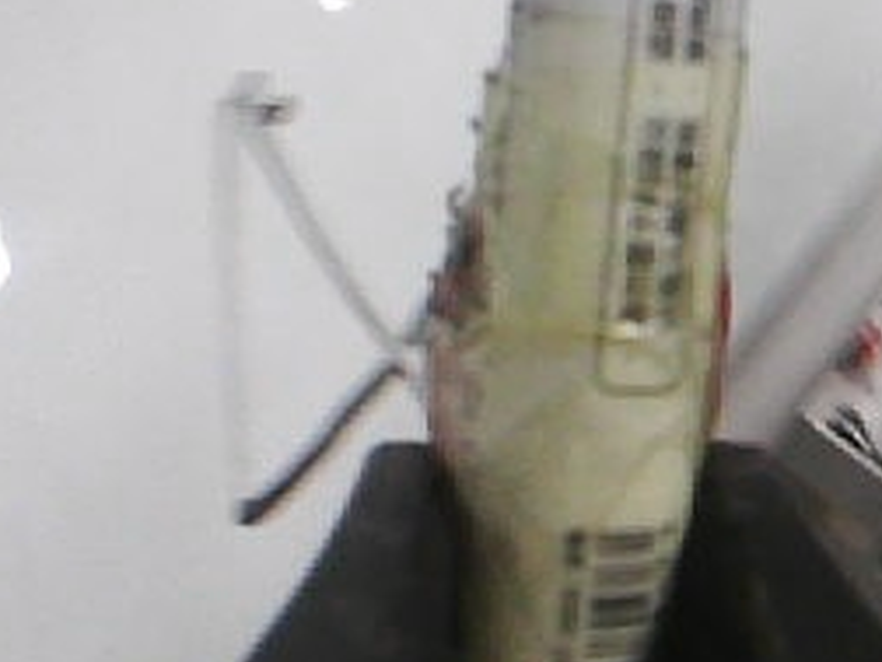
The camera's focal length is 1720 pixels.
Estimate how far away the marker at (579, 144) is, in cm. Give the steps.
True size ≈ 1.5 cm
Edges: (483, 134), (730, 160)
Size in pixels = sqrt((730 - 483)^2 + (160 - 134)^2) = 248 px
Distance from the camera = focal length * true size / size in pixels = 1720 * 1.5 / 248 = 10.4 cm
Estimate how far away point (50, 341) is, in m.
0.24
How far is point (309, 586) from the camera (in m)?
0.09
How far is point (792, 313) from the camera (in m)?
0.35
